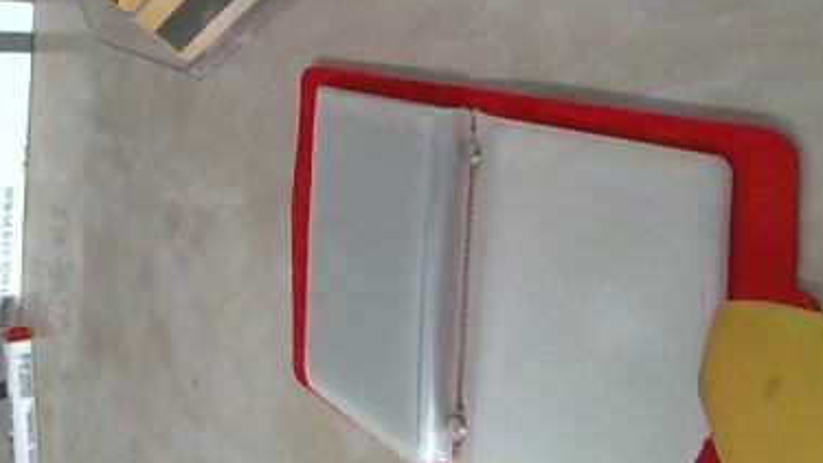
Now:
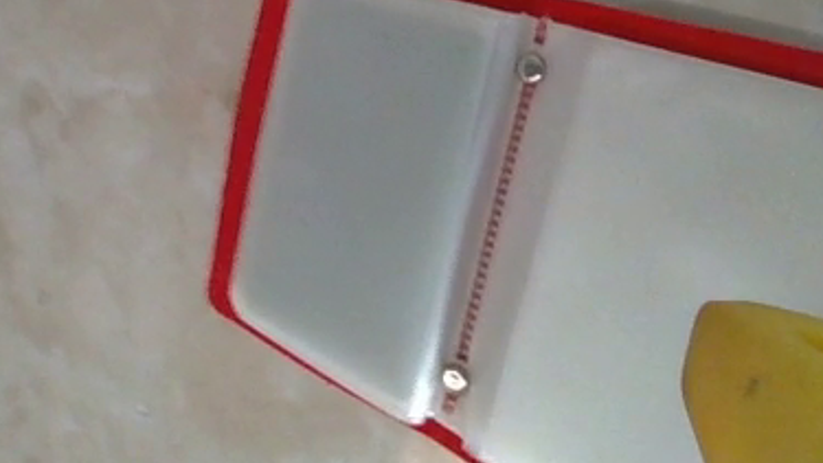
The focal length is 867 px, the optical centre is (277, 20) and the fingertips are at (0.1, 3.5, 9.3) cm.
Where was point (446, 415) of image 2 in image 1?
[455, 460]
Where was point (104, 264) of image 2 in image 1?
[230, 351]
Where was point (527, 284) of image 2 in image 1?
[487, 337]
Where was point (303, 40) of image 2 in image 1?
[324, 149]
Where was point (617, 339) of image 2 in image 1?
[551, 379]
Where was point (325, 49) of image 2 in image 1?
[337, 154]
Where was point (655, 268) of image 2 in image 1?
[567, 315]
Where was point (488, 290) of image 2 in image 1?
[468, 347]
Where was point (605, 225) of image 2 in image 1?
[531, 281]
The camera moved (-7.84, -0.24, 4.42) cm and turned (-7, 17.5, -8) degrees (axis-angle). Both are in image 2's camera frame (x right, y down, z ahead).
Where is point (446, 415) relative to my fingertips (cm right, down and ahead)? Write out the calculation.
In image 1: (455, 460)
Lens distortion: small
With the camera's turn undone = (455, 460) rotated by (7, -17.5, 8) degrees = (133, 333)
Shift in x = 133 - 446 = -313 px
Pixels from centre = 133 - 277 = -144 px
Depth = (focal length · move right - pixels from centre · move ahead) / shift = (867 · (-7.84) - (-144) · 4.42) / (-313) = (-6797.28 - (-636.48)) / (-313) = -6160.8 / (-313) = 19.7 cm
Right of the camera = (x - centre x) · depth / focal length = (446 - 277) · 19.7 / 867 = 3.8 cm
Down from the camera = (y - centre y) · depth / focal length = (415 - 20) · 19.7 / 867 = 9.0 cm
Offset = (right, down, depth) - fingertips = (3.8, 9.0, 19.7) - (0.1, 3.5, 9.3) = (3.7, 5.5, 10.4) cm
If I closed now, would that point be between the fingertips? no
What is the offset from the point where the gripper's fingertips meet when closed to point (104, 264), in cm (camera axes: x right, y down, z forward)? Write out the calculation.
In image 1: (230, 351)
Lens distortion: small
With the camera's turn undone = (230, 351) rotated by (7, -17.5, 8) degrees = (-82, 224)
Shift in x = -82 - 104 = -186 px
Pixels from centre = -82 - 277 = -359 px
Depth = (focal length · move right - pixels from centre · move ahead) / shift = (867 · (-7.84) - (-359) · 4.42) / (-186) = (-6797.28 - (-1586.78)) / (-186) = -5210.5 / (-186) = 28.0 cm
Right of the camera = (x - centre x) · depth / focal length = (104 - 277) · 28.0 / 867 = -5.6 cm
Down from the camera = (y - centre y) · depth / focal length = (264 - 20) · 28.0 / 867 = 7.9 cm
Offset = (right, down, depth) - fingertips = (-5.6, 7.9, 28.0) - (0.1, 3.5, 9.3) = (-5.7, 4.4, 18.7) cm
If I closed now, would that point be between the fingertips? no
